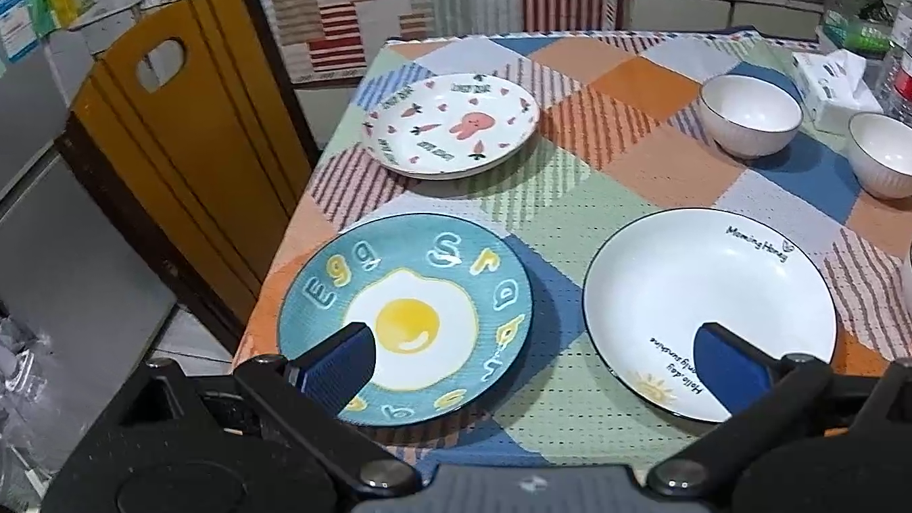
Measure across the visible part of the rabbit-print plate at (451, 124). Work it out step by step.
Actual span ≈ 20.0 cm
Edge pixels: (363, 146), (539, 107)
Span in the image = √((539 − 363)² + (146 − 107)²) = 180 px
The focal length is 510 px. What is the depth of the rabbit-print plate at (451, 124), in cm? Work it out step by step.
Distance from the camera = focal length × actual span ÷ span in the image = 510 × 20.0 ÷ 180 = 56.7 cm
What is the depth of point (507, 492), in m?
0.057
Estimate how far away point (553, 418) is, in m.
0.331
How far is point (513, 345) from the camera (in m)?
0.350
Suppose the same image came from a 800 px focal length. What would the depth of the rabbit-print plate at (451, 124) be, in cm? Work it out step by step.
Distance from the camera = focal length × actual span ÷ span in the image = 800 × 20.0 ÷ 180 = 88.9 cm
